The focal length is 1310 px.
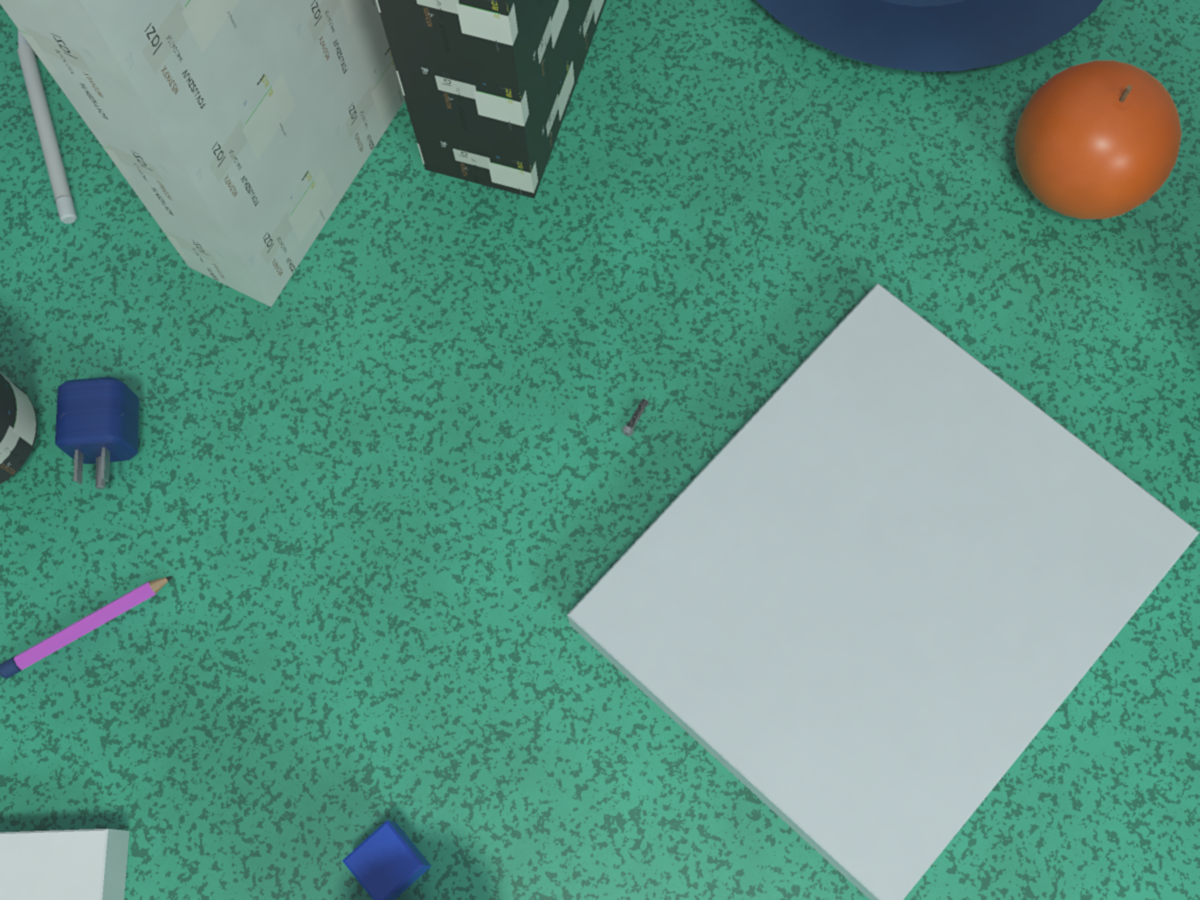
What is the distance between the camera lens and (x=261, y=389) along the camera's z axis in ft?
2.132

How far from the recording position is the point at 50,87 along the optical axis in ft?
2.326

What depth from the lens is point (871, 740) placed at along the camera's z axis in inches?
22.23

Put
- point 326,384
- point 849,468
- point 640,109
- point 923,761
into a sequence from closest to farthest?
point 923,761
point 849,468
point 326,384
point 640,109

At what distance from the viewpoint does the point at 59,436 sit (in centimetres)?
61.0

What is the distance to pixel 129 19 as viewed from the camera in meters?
0.462

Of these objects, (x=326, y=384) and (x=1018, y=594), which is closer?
(x=1018, y=594)

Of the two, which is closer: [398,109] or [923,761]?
[923,761]

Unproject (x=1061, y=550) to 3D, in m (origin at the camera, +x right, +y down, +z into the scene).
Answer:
(0.208, 0.045, 0.589)

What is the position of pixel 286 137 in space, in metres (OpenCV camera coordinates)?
(-0.144, -0.143, 0.601)

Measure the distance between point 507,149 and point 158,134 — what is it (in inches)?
7.12

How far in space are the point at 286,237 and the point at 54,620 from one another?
0.213m

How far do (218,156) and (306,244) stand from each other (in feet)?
0.380

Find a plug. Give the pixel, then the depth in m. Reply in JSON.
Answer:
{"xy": [97, 424], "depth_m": 0.610}

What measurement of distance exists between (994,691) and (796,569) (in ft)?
0.327

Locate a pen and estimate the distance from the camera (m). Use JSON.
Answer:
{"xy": [46, 131], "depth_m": 0.691}

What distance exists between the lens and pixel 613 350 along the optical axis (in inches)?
25.67

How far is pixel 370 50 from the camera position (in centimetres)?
63.9

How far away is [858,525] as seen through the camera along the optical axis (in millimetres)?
595
